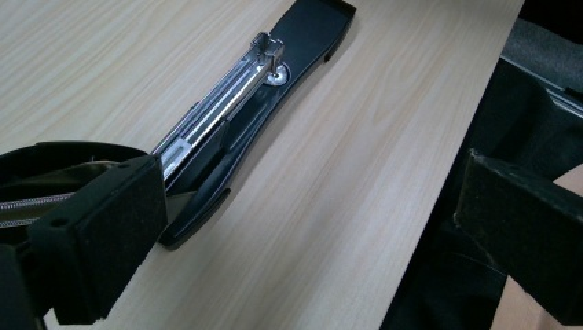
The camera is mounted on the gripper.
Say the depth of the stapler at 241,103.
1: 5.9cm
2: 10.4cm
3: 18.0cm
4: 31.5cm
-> 3
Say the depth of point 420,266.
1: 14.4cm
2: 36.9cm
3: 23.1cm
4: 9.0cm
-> 3
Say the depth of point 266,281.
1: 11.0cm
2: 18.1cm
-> 2
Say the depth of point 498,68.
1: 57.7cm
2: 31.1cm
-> 2
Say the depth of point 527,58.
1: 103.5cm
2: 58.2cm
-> 1
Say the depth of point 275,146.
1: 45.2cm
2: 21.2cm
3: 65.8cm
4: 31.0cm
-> 2
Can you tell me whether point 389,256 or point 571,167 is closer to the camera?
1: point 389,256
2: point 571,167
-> 1
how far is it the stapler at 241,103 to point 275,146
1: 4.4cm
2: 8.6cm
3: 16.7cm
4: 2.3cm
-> 1
